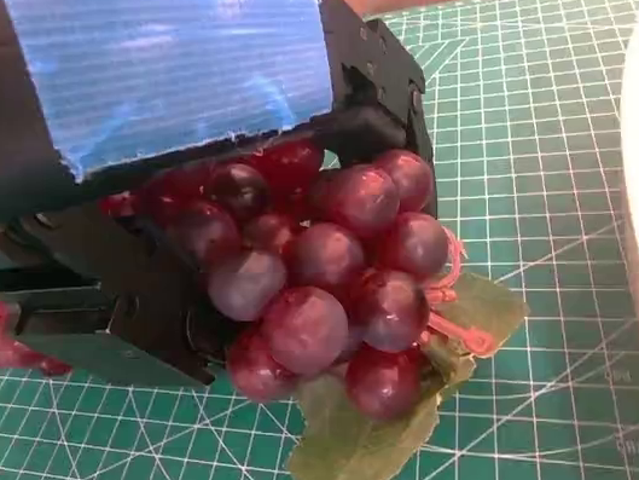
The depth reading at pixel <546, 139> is 18.1 cm.
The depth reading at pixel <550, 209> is 15.9 cm.
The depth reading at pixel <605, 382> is 11.9 cm.
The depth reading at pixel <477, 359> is 13.3 cm.
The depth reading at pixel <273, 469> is 13.4 cm.
